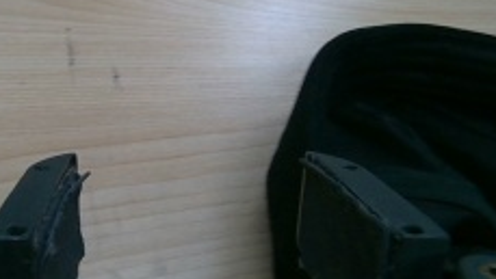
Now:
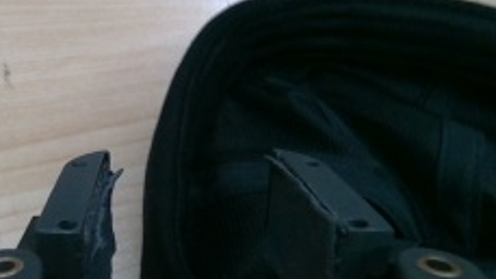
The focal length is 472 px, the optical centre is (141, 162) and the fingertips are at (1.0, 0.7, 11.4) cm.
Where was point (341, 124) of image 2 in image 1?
[429, 149]
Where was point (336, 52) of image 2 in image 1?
[422, 85]
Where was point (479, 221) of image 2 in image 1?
out of view
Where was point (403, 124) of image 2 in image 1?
[485, 153]
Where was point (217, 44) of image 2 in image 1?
[330, 66]
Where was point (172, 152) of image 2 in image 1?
[291, 157]
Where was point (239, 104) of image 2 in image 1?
[334, 124]
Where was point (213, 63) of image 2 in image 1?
[328, 84]
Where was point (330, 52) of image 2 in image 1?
[416, 85]
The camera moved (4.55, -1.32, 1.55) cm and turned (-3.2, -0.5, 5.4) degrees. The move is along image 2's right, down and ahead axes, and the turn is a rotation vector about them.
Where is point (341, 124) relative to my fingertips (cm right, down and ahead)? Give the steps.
Same point in image 1: (429, 149)
Lens distortion: small
Corrected for the turn = (429, 149) rotated by (3.2, 0.5, -5.4) degrees = (432, 95)
Shift in x = 432 - 341 = 91 px
Pixels from centre = 432 - 141 = 291 px
Depth = (focal length * move right - pixels from centre * move ahead) / shift = (472 * 4.55 - 291 * 1.55) / 91 = (2147.6 - 451.05) / 91 = 1696.55 / 91 = 18.6 cm
Right of the camera = (x - centre x) * depth / focal length = (341 - 141) * 18.6 / 472 = 7.9 cm
Down from the camera = (y - centre y) * depth / focal length = (124 - 162) * 18.6 / 472 = -1.5 cm
From the fingertips = (right, down, depth) - fingertips = (7.9, -1.5, 18.6) - (1.0, 0.7, 11.4) = (6.9, -2.2, 7.2) cm
If I closed now, would that point be between the fingertips? no
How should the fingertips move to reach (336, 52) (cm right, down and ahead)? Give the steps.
Same point in image 1: (422, 85)
Lens distortion: small
Corrected for the turn = (422, 85) rotated by (3.2, 0.5, -5.4) degrees = (421, 30)
Shift in x = 421 - 336 = 85 px
Pixels from centre = 421 - 141 = 280 px
Depth = (focal length * move right - pixels from centre * move ahead) / shift = (472 * 4.55 - 280 * 1.55) / 85 = (2147.6 - 434) / 85 = 1713.6 / 85 = 20.2 cm
Right of the camera = (x - centre x) * depth / focal length = (336 - 141) * 20.2 / 472 = 8.3 cm
Down from the camera = (y - centre y) * depth / focal length = (52 - 162) * 20.2 / 472 = -4.7 cm
From the fingertips = (right, down, depth) - fingertips = (8.3, -4.7, 20.2) - (1.0, 0.7, 11.4) = (7.3, -5.4, 8.8) cm
If I closed now, would that point be between the fingertips? no
